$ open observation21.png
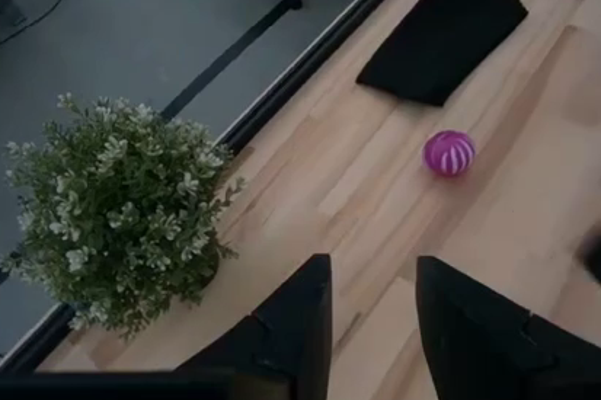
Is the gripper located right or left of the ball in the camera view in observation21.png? left
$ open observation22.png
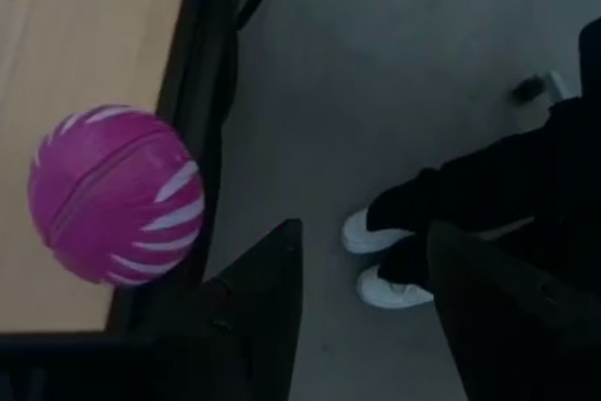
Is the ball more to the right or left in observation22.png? left
